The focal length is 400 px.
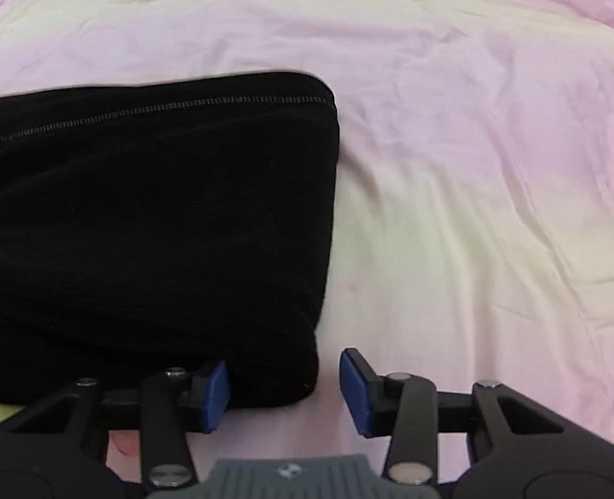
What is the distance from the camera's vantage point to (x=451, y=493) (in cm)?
5.0

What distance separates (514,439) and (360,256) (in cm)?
15.4

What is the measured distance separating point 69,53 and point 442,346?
0.473 metres

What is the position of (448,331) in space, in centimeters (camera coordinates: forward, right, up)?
(18.4, 6.8, -3.9)

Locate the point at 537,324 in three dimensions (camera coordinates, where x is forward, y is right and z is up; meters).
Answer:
(0.185, 0.119, -0.038)

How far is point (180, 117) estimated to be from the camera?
0.816 feet

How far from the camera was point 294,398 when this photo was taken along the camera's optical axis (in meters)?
0.153

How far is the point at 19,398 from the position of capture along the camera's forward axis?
0.121 m

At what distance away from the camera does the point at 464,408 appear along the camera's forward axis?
3.47 inches

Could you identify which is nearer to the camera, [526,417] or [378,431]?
[526,417]

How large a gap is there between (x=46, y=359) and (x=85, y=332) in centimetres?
2.1

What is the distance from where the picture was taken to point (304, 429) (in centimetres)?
15.3

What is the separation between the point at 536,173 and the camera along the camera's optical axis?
0.258 metres

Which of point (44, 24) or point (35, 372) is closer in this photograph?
point (35, 372)

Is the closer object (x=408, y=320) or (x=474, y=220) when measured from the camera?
(x=408, y=320)

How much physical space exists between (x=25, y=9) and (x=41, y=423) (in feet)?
2.587

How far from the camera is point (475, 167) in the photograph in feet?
0.856

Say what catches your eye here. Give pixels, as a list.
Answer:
- pants [105, 231]
